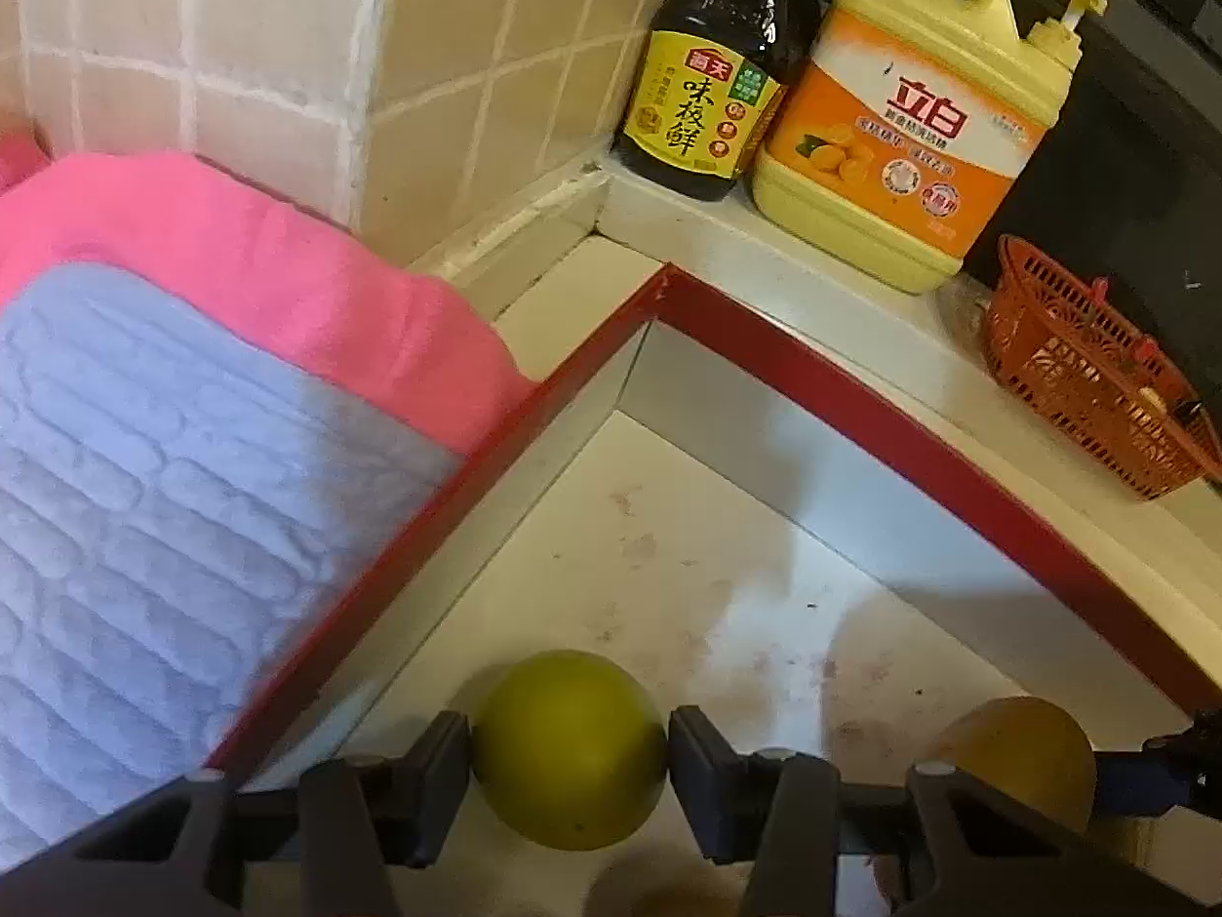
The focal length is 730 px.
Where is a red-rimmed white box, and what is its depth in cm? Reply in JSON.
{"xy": [858, 396], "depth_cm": 20.2}
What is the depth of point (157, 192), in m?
0.185
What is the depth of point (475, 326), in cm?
22.6
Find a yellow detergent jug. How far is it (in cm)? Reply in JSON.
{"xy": [926, 123], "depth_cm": 31.8}
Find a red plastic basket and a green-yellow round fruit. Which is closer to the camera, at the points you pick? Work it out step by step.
Red plastic basket: at (1092, 367), depth ~ 33.4 cm
Green-yellow round fruit: at (569, 747), depth ~ 13.4 cm
Depths: 13.4 < 33.4
Answer: green-yellow round fruit
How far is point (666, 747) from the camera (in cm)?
14.3
